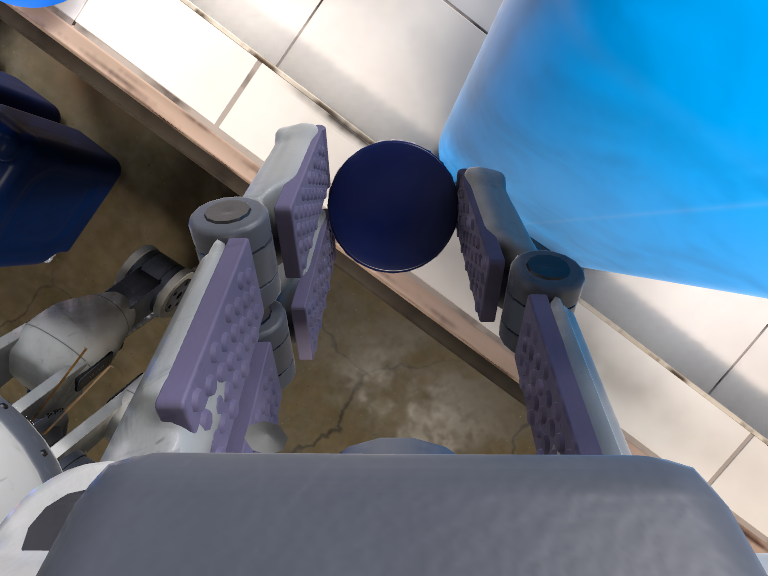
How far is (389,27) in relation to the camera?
1.216 feet

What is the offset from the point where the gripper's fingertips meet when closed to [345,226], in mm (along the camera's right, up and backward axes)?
(-14, 1, -9)

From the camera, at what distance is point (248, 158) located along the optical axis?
1.098 ft

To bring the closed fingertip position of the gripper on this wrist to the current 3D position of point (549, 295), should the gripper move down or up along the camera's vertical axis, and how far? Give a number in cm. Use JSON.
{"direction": "down", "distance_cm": 1.8}

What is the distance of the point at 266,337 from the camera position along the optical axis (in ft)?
0.340

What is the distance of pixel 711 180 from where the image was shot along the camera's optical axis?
0.412 ft

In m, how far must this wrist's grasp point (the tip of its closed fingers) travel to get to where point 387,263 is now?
0.015

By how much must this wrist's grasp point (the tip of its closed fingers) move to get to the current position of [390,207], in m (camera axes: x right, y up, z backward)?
(-0.001, 0.007, -0.008)

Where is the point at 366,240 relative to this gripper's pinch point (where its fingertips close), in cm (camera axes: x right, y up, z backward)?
(-0.8, -0.3, -1.0)

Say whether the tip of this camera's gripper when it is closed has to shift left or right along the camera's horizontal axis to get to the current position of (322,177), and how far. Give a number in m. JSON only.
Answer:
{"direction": "left", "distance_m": 0.019}

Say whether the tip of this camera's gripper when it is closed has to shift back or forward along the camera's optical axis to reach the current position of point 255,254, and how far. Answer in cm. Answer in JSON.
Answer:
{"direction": "back", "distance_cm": 4.0}

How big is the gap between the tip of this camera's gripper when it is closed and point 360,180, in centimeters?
1.8

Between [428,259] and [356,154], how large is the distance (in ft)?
0.121

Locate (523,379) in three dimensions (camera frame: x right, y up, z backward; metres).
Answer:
(0.027, -0.018, -0.094)

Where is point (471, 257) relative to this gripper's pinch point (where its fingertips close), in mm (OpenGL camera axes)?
(19, -9, 13)

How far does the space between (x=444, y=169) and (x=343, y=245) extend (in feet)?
0.120

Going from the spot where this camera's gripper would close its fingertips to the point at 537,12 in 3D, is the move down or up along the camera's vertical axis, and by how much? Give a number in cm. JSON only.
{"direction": "up", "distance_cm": 5.2}

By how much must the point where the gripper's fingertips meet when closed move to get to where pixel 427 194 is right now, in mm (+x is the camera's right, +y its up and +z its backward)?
(10, 10, -7)

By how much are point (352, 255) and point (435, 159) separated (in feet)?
0.120

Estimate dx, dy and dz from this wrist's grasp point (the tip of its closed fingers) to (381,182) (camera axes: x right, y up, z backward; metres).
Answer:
(-0.003, 0.014, -0.006)
